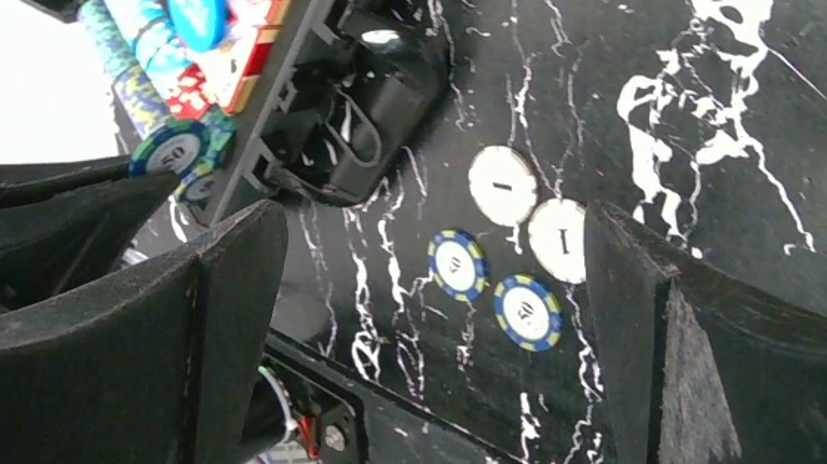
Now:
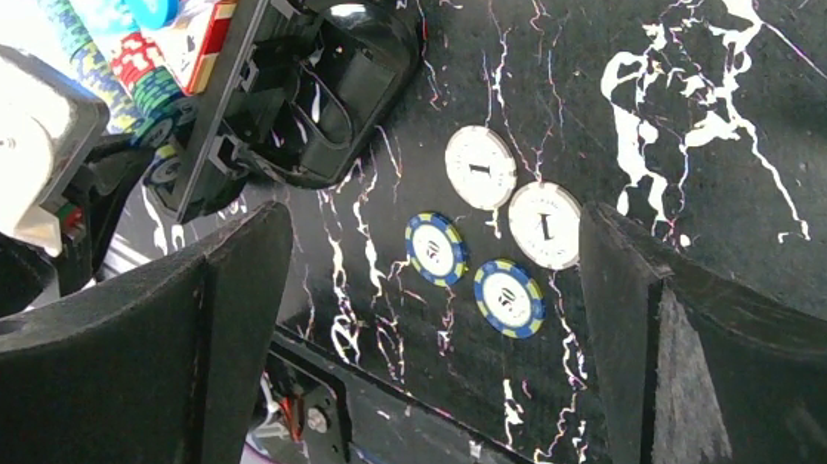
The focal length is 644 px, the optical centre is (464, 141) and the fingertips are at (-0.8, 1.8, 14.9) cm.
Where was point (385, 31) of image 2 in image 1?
[416, 56]
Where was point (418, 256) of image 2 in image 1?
[440, 272]
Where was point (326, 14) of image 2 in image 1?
[361, 39]
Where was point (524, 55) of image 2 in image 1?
[546, 79]
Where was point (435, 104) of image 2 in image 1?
[461, 125]
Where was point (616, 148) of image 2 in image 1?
[631, 166]
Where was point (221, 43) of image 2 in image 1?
[262, 66]
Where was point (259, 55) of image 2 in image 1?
[298, 77]
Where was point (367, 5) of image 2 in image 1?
[400, 31]
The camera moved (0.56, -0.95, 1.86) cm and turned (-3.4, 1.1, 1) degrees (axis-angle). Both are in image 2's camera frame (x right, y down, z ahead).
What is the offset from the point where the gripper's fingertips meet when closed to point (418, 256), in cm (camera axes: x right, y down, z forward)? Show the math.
Same point in image 1: (440, 272)
Lens distortion: small
Corrected for the turn = (440, 272) rotated by (3.4, -1.1, -1) degrees = (430, 233)
Shift in y = 233 - 256 = -23 px
Pixels from centre = 233 - 141 = 92 px
Depth = (focal length * move down - pixels from centre * move ahead) / shift = (644 * (-0.95) - 92 * 1.86) / (-23) = (-611.8 - 171.12) / (-23) = -782.92 / (-23) = 34.0 cm
Right of the camera = (x - centre x) * depth / focal length = (418 - 464) * 34.0 / 644 = -2.4 cm
Down from the camera = (y - centre y) * depth / focal length = (256 - 141) * 34.0 / 644 = 6.1 cm
From the fingertips = (right, down, depth) - fingertips = (-2.4, 6.1, 34.0) - (-0.8, 1.8, 14.9) = (-1.6, 4.3, 19.1) cm
Between the fingers? no
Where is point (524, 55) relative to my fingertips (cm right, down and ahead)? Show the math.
Same point in image 1: (546, 79)
Lens distortion: small
Corrected for the turn = (546, 79) rotated by (3.4, -1.1, -1) degrees = (533, 39)
Shift in y = 39 - 55 = -16 px
Pixels from centre = 39 - 141 = -102 px
Depth = (focal length * move down - pixels from centre * move ahead) / shift = (644 * (-0.95) - (-102) * 1.86) / (-16) = (-611.8 - (-189.72)) / (-16) = -422.08 / (-16) = 26.4 cm
Right of the camera = (x - centre x) * depth / focal length = (524 - 464) * 26.4 / 644 = 2.5 cm
Down from the camera = (y - centre y) * depth / focal length = (55 - 141) * 26.4 / 644 = -3.5 cm
From the fingertips = (right, down, depth) - fingertips = (2.5, -3.5, 26.4) - (-0.8, 1.8, 14.9) = (3.3, -5.3, 11.5) cm
Between the fingers? no
